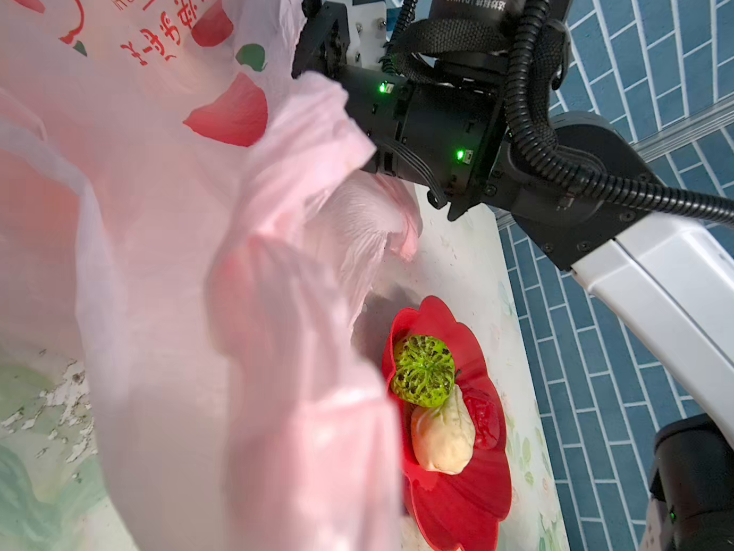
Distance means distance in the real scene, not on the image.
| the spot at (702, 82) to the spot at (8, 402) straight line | 1.09 meters |
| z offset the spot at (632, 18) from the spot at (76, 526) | 0.49 meters |
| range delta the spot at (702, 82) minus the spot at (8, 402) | 0.61 meters |
